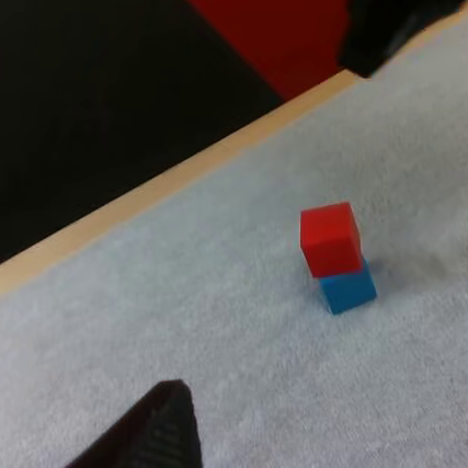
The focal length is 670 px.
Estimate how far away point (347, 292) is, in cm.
52.5
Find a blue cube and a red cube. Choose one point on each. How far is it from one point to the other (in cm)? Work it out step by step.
Blue cube: pixel (346, 292), depth: about 52.5 cm
Red cube: pixel (330, 238), depth: about 48.9 cm
Difference in the image plane: about 4.5 cm
Depth difference = 52.5 - 48.9 = 3.6 cm
Total distance = sqrt(difference in the image plane^2 + depth difference^2) = sqrt(4.5^2 + 3.6^2) = 5.8 cm
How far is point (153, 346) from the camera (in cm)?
55.8
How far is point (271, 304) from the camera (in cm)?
56.2
